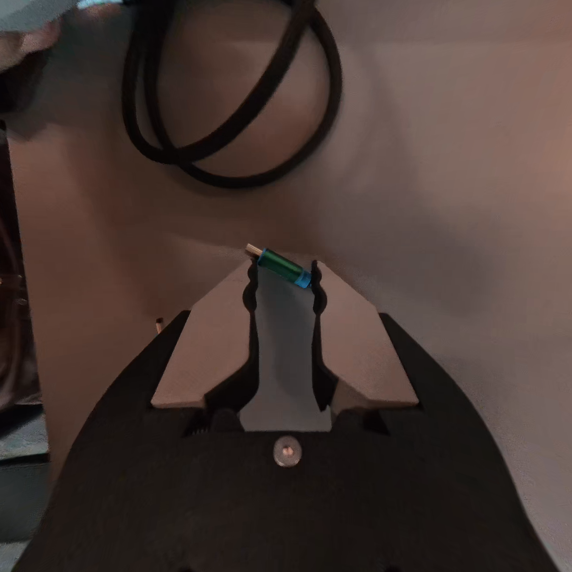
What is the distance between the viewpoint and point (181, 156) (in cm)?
14.6

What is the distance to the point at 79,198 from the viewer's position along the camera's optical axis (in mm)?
166

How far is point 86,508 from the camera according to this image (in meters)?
0.04

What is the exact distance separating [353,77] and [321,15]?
37mm

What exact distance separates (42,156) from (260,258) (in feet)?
0.56

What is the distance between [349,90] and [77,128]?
180mm

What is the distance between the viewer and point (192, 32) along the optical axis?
150mm

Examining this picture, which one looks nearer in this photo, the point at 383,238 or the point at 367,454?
the point at 367,454

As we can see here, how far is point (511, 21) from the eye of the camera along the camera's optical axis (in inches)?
5.31

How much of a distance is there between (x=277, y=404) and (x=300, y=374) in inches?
1.08

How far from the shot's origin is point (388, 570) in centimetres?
3.7

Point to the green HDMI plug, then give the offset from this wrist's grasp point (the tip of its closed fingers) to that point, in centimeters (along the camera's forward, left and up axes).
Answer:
(280, 267), offset (-0.9, 0.3, -0.3)

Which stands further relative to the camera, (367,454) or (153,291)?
(153,291)

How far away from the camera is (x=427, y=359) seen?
0.07m

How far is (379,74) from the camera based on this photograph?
5.64 inches

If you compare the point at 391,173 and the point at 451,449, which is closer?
the point at 451,449

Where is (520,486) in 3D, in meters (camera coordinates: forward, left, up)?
(0.156, -0.153, -0.130)

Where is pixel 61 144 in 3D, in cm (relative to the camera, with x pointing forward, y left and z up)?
(16.3, 15.3, 9.6)
